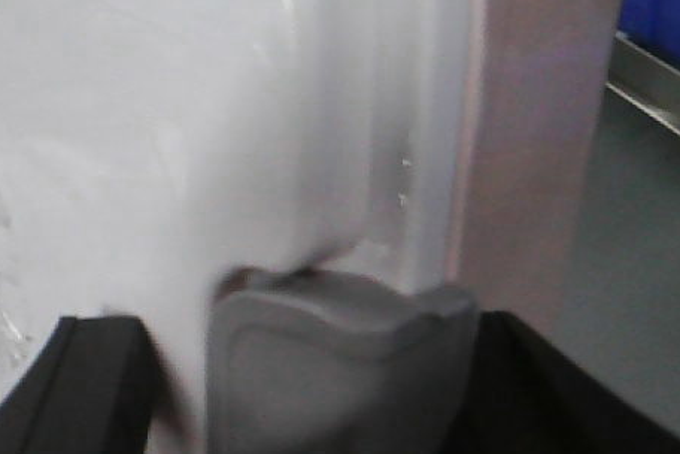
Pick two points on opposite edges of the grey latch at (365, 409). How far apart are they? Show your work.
Actual size ~ 3.2 cm
Endpoints: (206, 406), (457, 412)
Size in pixels = sqrt((457 - 206)**2 + (412 - 406)**2) = 251 px
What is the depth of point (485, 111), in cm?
9.2
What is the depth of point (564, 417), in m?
0.08
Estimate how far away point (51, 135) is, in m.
0.12
